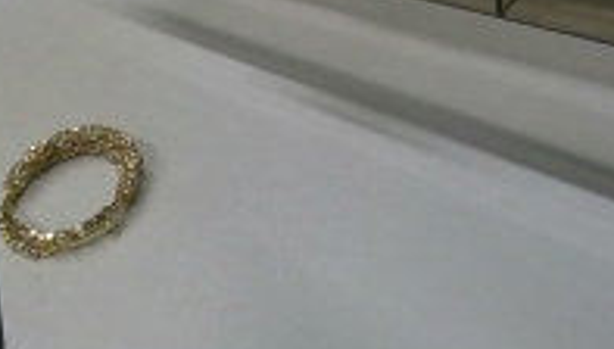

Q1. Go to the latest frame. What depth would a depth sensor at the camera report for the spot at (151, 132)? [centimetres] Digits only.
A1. 21.0

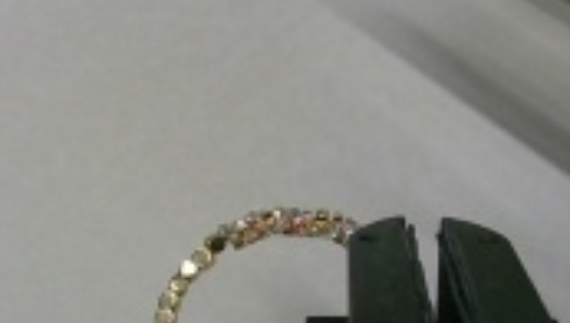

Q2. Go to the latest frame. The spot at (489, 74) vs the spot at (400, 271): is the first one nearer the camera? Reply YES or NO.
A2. NO.

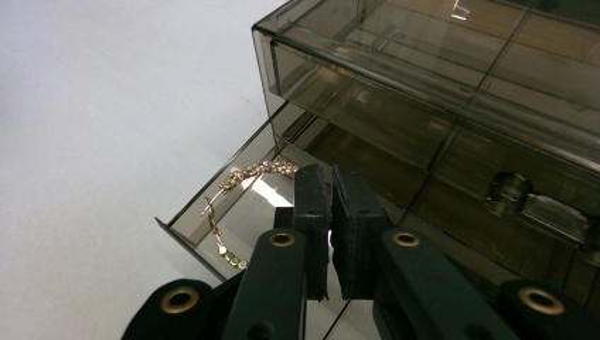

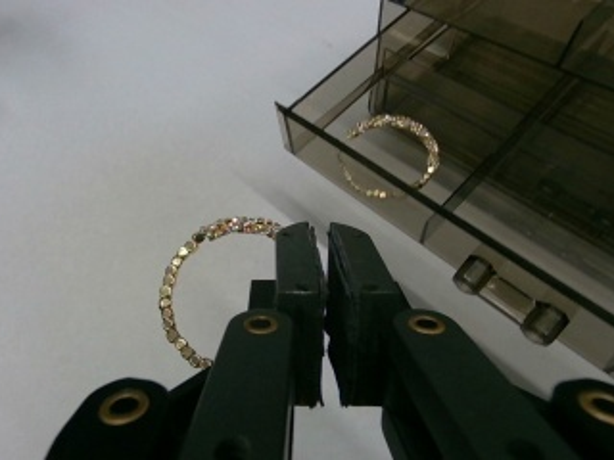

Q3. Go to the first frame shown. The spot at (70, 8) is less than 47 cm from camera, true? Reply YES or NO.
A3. YES.

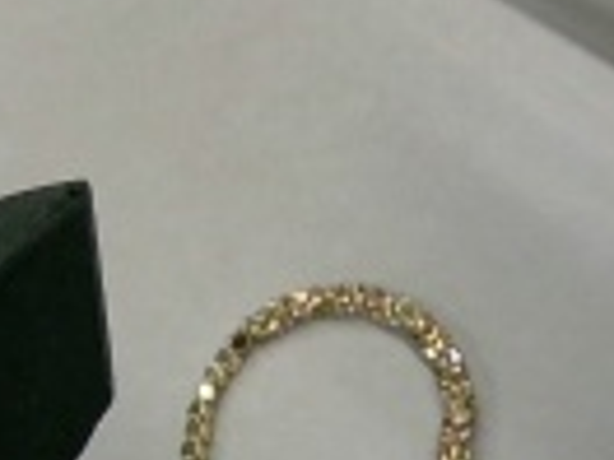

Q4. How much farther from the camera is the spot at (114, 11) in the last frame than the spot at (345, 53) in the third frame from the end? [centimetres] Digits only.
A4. 9.9

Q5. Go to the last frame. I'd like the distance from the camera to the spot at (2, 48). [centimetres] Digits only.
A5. 21.2

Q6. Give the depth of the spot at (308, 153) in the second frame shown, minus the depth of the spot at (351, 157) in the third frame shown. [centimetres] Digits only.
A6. -3.3

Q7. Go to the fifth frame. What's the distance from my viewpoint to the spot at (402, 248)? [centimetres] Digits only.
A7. 16.2

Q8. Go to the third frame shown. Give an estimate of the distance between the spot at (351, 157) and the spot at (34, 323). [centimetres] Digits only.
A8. 20.1

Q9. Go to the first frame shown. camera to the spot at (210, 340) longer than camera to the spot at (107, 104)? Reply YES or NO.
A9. NO.

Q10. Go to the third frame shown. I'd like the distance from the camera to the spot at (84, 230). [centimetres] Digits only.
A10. 19.2

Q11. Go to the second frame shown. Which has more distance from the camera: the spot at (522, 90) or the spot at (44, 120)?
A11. spot at (44, 120)

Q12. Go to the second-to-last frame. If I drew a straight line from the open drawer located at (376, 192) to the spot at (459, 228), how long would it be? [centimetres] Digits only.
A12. 3.5

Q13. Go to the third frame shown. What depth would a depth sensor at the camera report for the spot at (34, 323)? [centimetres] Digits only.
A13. 16.3

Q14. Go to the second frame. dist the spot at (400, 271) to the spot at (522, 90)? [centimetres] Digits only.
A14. 9.8

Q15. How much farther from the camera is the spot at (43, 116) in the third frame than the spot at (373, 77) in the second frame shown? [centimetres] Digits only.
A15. 7.3

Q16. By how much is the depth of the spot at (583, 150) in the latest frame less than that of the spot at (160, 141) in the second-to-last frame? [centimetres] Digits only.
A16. 9.2

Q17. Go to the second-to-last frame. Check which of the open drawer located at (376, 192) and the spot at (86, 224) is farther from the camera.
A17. spot at (86, 224)

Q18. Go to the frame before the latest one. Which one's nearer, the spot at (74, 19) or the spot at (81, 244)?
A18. spot at (81, 244)

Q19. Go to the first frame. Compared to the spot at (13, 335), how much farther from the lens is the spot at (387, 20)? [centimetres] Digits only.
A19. 6.0

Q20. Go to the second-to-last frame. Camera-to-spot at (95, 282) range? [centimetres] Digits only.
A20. 20.0

